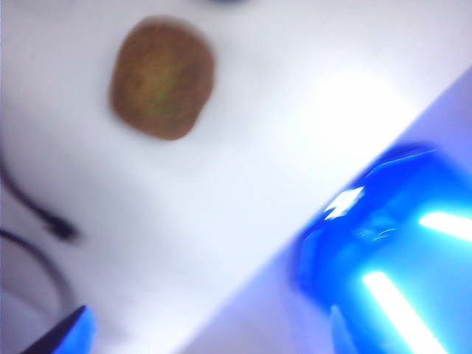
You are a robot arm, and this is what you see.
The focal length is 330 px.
distance from fingertips to the kiwi at (164,66)	13.4 cm
